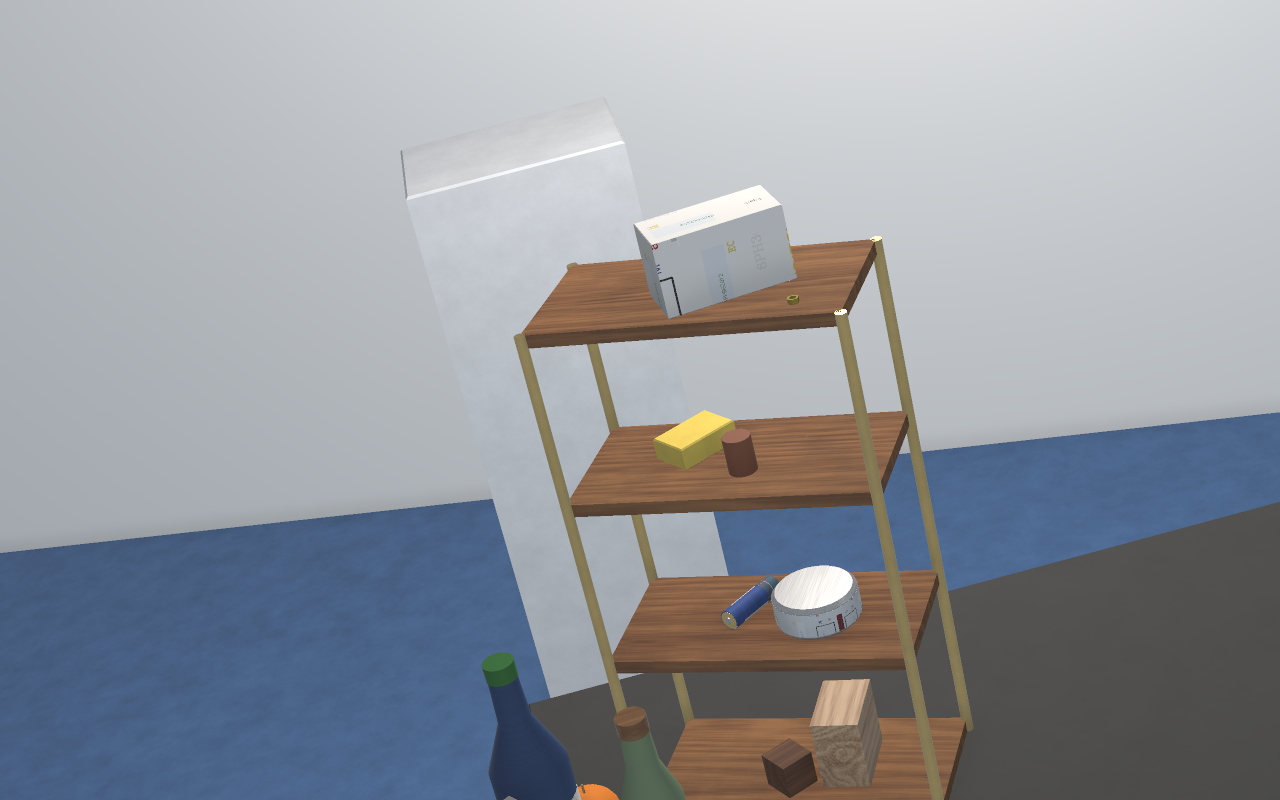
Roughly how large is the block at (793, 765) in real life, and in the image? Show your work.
Physical size ≈ 5.3 cm
Edge pixels: (768, 781), (811, 754)
Apparent size = √((811 - 768)² + (781 - 754)²) = 51 px
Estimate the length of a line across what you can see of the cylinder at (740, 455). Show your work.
Physical size ≈ 4.5 cm
Edge pixels: (734, 429), (745, 476)
Apparent size = √((745 - 734)² + (476 - 429)²) = 48 px
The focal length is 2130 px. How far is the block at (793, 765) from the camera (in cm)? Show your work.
Distance = focal length · physical size / apparent size = 2130 · 5.3 / 51 = 221.4 cm
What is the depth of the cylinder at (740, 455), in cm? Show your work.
Distance = focal length · physical size / apparent size = 2130 · 4.5 / 48 = 199.7 cm
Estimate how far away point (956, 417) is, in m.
4.393
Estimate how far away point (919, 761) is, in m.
2.139
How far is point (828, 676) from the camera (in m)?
2.331
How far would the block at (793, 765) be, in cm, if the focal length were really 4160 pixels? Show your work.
Distance = focal length · physical size / apparent size = 4160 · 5.3 / 51 = 432.3 cm
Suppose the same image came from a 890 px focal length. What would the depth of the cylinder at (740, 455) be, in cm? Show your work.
Distance = focal length · physical size / apparent size = 890 · 4.5 / 48 = 83.4 cm
